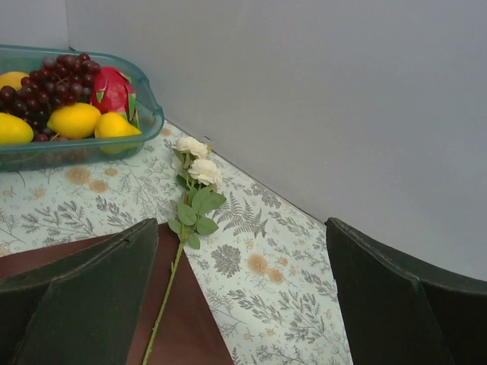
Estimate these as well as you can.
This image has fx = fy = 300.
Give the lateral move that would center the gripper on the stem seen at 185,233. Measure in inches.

3.9 to the left

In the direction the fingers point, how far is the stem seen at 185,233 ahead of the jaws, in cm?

18.6

